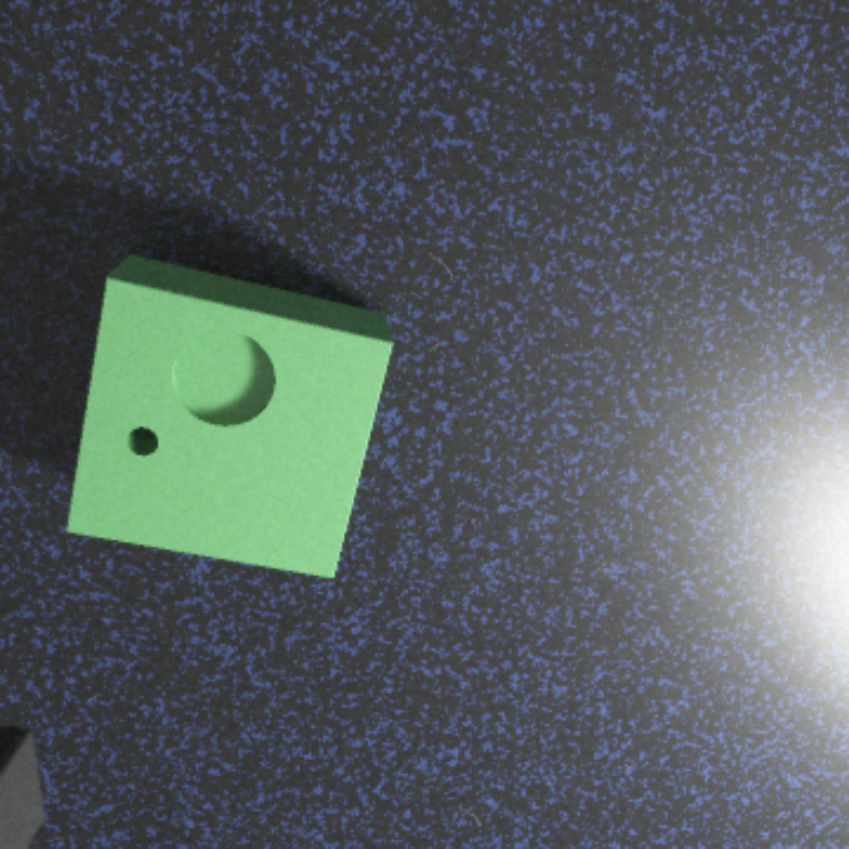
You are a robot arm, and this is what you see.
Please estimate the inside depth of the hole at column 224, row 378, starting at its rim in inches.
0.2
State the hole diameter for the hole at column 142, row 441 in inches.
0.4
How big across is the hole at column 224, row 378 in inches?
1.3
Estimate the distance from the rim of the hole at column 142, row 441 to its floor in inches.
0.6
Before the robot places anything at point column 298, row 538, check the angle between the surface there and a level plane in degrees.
0
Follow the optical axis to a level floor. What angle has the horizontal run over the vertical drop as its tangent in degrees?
20
